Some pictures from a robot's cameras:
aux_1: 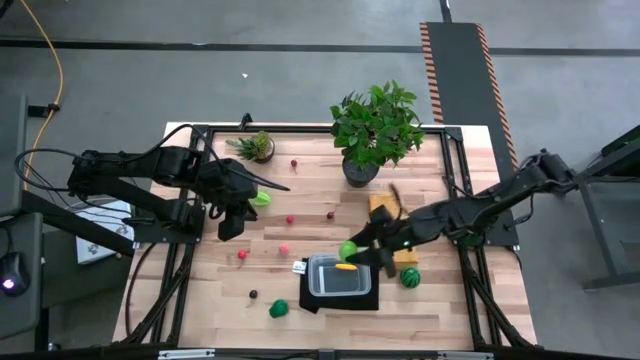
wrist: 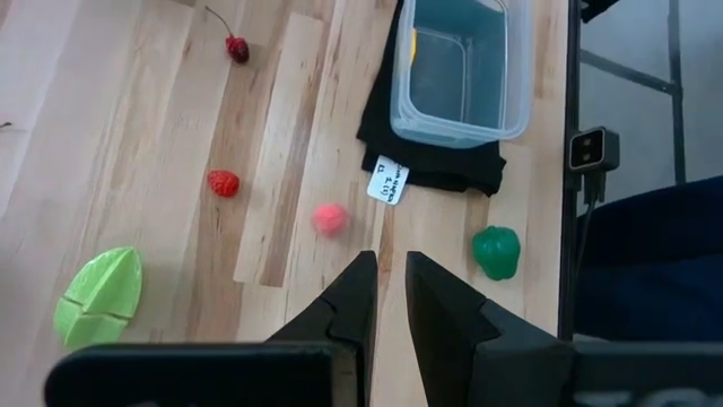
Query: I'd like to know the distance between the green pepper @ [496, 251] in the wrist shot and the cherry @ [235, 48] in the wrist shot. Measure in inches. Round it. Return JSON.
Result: {"estimate_in": 13}
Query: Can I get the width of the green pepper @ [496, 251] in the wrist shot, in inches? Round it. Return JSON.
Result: {"estimate_in": 2}
